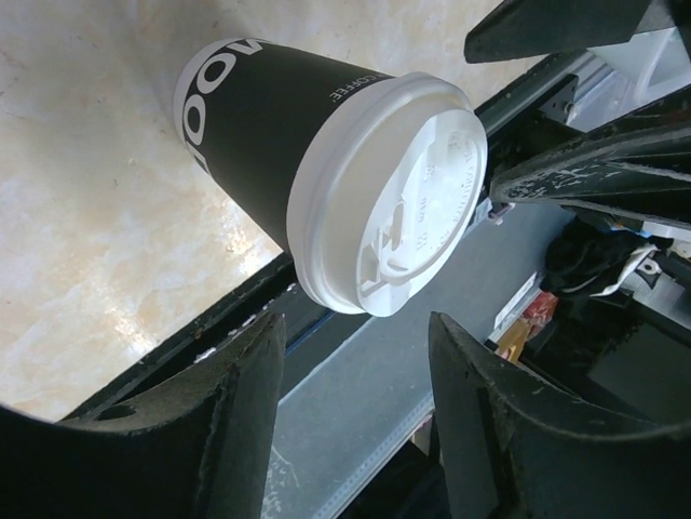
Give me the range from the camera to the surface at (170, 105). That's 8.1 inches.
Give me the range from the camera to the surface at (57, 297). That's 8.5 inches.
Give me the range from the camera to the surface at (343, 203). That's 5.3 inches.
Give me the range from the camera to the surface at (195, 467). That's 2.6 inches.
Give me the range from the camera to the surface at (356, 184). That's 5.2 inches.
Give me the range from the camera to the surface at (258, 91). That's 6.4 inches.
